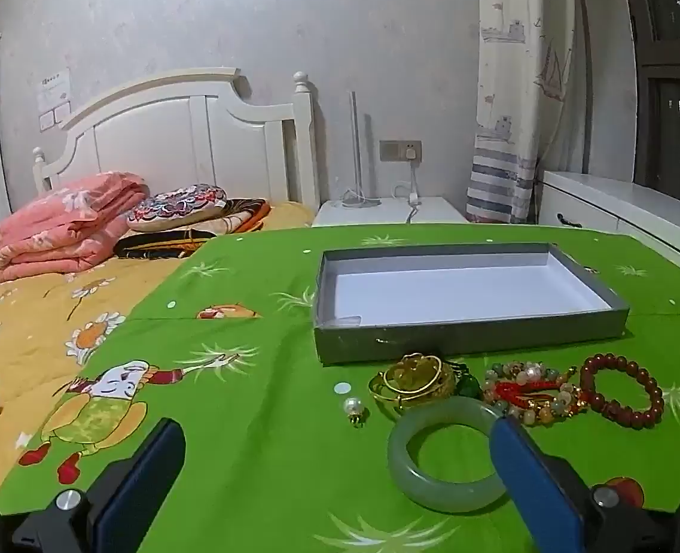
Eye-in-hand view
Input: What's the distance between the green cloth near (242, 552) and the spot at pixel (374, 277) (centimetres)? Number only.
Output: 31.9
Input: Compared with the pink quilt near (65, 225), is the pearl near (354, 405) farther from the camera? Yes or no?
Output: no
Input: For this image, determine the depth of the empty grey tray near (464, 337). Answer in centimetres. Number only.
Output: 27.3
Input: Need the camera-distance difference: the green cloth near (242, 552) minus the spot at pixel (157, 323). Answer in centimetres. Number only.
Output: -21.8
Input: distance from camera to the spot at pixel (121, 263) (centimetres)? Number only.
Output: 111.8
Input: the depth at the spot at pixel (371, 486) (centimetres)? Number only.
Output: 17.9
